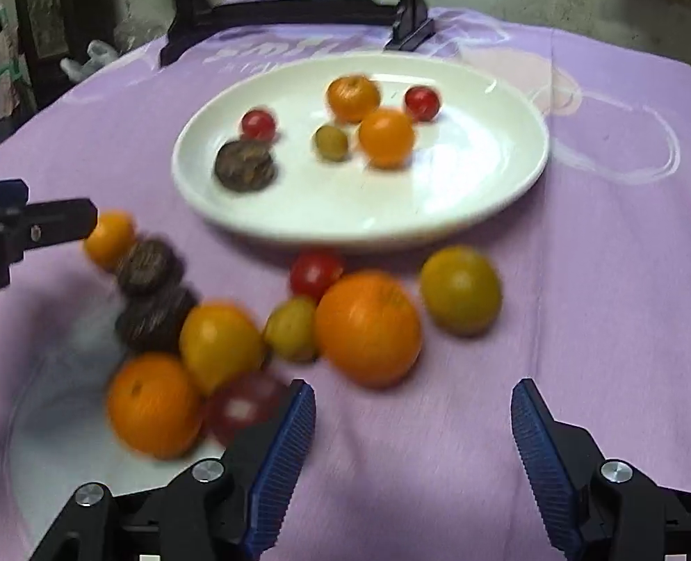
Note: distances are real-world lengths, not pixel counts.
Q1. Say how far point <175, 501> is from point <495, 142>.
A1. 29 cm

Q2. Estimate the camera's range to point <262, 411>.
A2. 15 cm

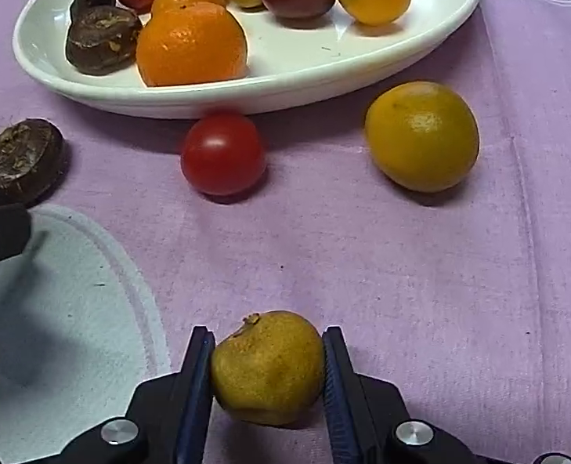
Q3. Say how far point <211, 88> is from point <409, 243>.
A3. 8 cm

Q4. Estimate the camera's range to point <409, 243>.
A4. 16 cm

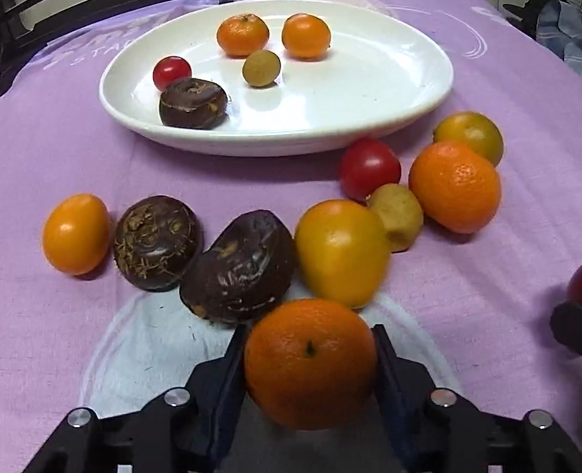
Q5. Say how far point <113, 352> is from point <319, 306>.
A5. 9 cm

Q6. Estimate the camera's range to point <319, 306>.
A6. 10 cm

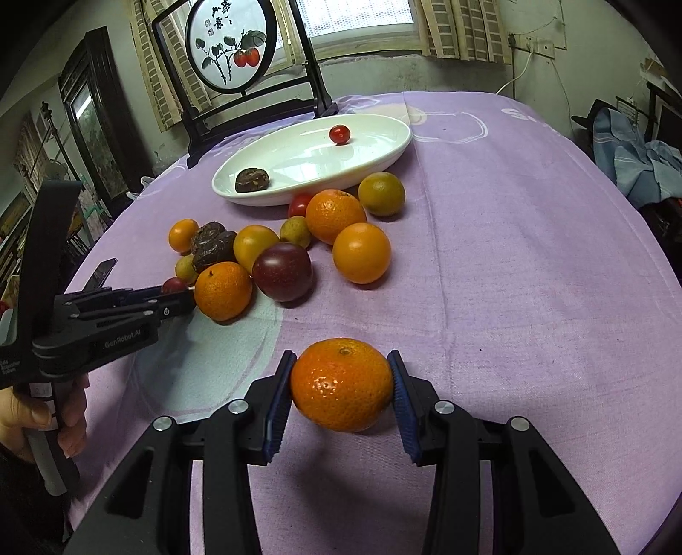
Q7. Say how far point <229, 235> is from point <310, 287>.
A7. 8 cm

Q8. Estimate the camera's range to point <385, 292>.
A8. 17 cm

